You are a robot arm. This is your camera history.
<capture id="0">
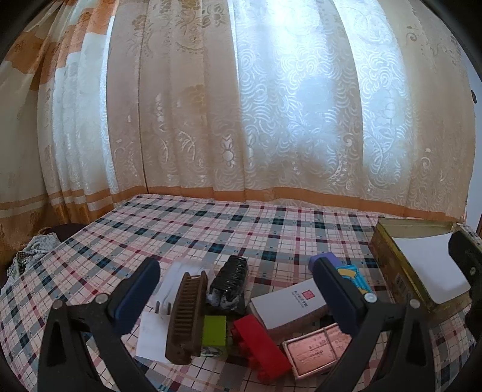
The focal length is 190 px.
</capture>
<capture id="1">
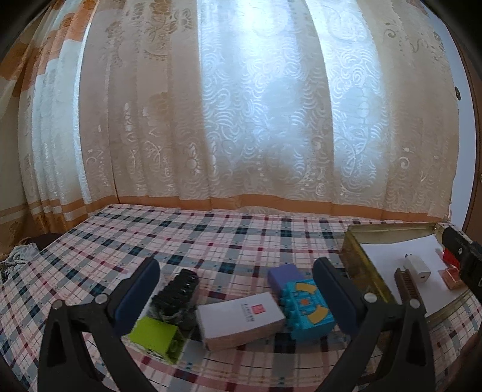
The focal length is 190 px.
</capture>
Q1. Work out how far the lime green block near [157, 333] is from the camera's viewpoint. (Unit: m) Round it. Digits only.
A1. 0.12

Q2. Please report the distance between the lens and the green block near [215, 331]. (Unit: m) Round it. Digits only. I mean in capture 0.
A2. 0.13

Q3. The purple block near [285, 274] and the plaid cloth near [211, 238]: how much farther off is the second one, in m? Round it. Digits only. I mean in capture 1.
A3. 0.12

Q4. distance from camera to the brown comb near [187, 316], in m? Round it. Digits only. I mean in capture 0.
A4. 0.13

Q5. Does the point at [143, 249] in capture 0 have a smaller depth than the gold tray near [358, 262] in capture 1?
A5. no

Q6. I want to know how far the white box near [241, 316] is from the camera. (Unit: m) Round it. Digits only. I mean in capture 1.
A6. 0.15

